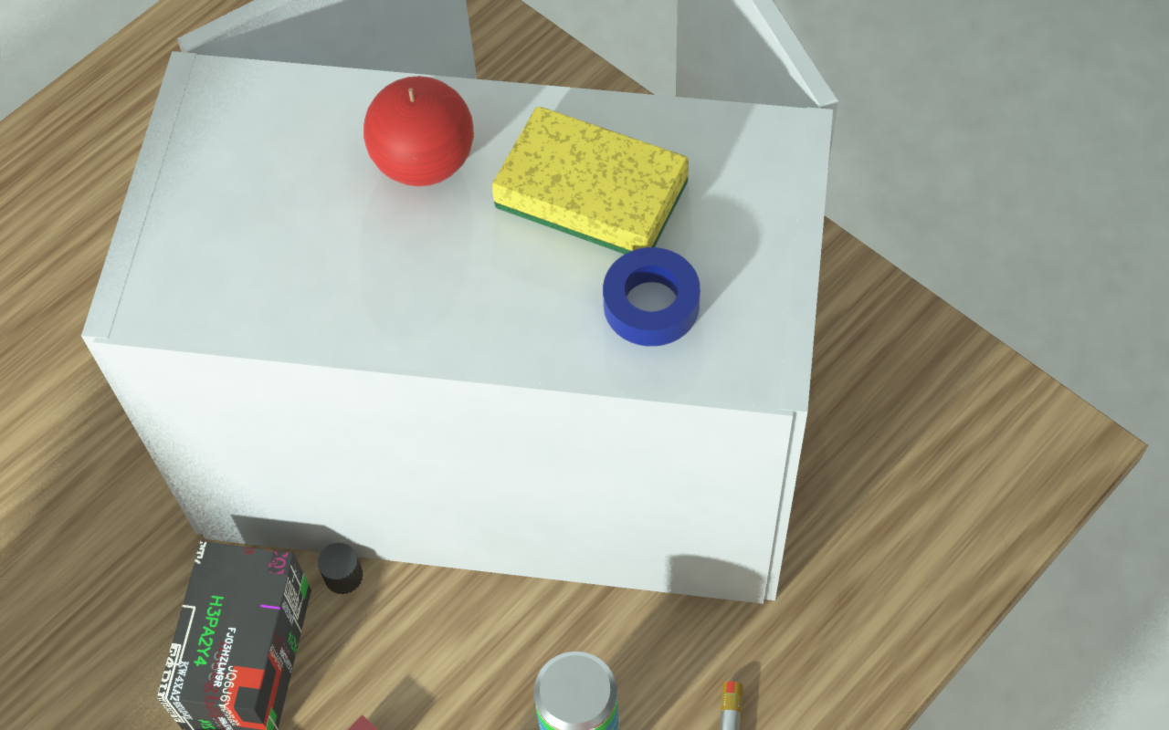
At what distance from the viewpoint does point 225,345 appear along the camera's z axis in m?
1.036

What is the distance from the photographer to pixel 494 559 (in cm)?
125.9

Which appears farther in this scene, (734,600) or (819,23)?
(819,23)

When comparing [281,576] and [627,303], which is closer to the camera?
[627,303]

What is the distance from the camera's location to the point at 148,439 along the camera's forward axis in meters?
1.155

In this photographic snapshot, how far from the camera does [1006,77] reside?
2265mm

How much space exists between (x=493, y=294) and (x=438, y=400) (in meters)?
0.072

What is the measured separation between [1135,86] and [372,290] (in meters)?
1.503

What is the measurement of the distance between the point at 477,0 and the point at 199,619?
639 mm

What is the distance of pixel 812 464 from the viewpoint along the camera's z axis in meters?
1.315

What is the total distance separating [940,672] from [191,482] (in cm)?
54.8

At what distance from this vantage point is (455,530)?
1.221 meters

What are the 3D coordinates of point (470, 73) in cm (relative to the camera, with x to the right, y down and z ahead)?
(-8.9, -22.7, 134.4)

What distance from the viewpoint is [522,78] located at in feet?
4.938

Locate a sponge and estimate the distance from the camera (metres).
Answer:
(590, 182), 1.055 metres

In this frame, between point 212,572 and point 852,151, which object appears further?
point 852,151

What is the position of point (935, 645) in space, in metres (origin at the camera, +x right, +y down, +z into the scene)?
(0.253, 0.202, 1.242)

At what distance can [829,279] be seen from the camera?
1.395m
